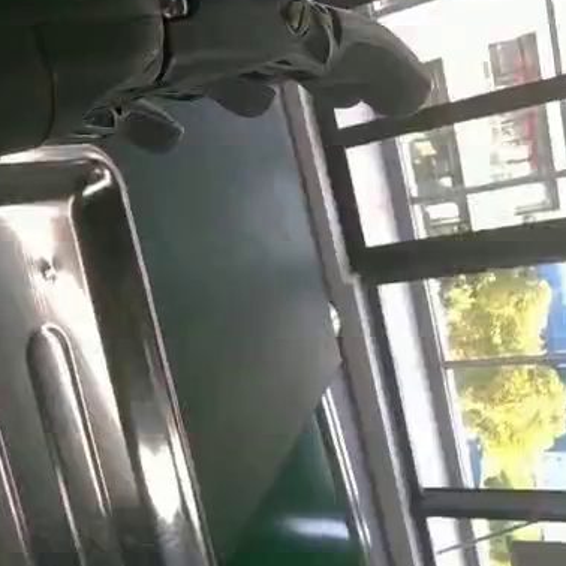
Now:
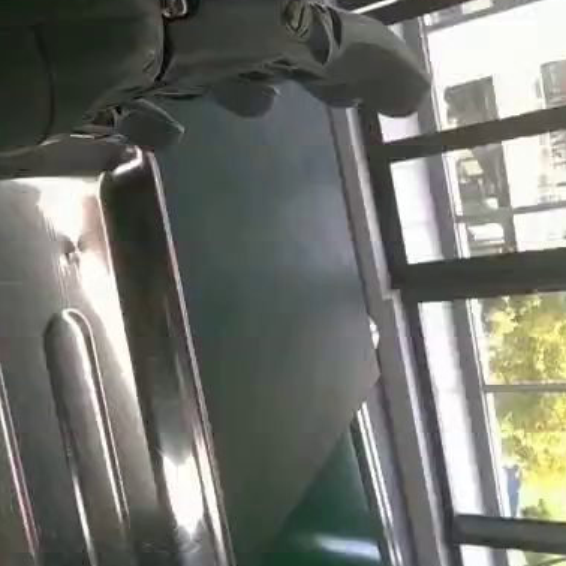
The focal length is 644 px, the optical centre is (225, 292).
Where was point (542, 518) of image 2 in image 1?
[504, 487]
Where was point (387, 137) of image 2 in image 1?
[341, 123]
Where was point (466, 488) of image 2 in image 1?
[430, 463]
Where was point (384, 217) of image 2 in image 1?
[341, 203]
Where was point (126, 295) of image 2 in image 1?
[100, 307]
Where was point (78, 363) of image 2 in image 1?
[58, 375]
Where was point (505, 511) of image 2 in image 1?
[468, 482]
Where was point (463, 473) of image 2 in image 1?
[427, 448]
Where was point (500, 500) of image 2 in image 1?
[464, 472]
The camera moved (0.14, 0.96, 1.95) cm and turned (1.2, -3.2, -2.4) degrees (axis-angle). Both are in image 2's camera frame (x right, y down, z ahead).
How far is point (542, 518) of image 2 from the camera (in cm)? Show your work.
Match in image 1: (504, 487)
Lens distortion: small
With the camera's turn undone = (504, 487) rotated by (-1.2, 3.2, 2.4) degrees = (541, 520)
Shift in y = 520 − 518 = 2 px, too small to triangulate
Estimated depth ≈ 239.2 cm
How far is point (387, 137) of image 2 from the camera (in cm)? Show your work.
Match in image 1: (341, 123)
Lens distortion: small
With the camera's turn undone = (341, 123) rotated by (-1.2, 3.2, 2.4) degrees = (385, 141)
Shift in y = 141 − 137 = 4 px, too small to triangulate
Estimated depth ≈ 264.7 cm
